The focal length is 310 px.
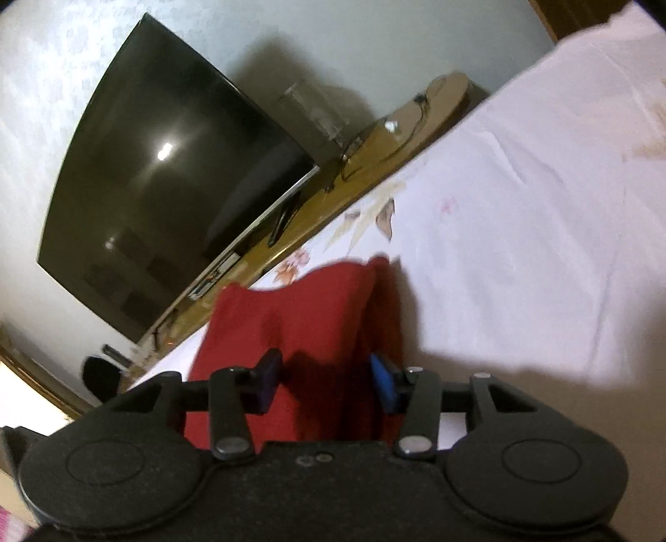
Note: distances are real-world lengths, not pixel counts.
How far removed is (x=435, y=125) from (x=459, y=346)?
0.624m

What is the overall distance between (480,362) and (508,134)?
23.5cm

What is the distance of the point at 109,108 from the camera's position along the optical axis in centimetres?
66.7

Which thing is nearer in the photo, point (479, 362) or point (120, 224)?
point (479, 362)

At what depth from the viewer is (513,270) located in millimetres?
160

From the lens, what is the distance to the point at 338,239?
0.355 meters

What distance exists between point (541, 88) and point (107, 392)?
280.8 centimetres

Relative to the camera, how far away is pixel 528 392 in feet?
0.370

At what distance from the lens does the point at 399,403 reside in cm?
9.6

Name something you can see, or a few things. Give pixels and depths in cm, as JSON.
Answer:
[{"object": "dark television", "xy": [175, 174], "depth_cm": 82.3}]

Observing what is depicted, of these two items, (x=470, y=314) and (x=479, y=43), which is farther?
(x=479, y=43)

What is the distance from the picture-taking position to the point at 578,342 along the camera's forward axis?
0.107m

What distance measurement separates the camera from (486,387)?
0.265ft

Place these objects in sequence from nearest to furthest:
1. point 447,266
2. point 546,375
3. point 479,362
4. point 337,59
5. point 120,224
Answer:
point 546,375 → point 479,362 → point 447,266 → point 337,59 → point 120,224

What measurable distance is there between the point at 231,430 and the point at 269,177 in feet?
2.787

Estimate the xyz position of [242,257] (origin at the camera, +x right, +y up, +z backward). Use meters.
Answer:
(-0.276, 0.090, -1.030)

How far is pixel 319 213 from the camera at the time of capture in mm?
760

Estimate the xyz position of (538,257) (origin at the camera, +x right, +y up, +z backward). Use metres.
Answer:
(0.125, 0.016, -0.151)
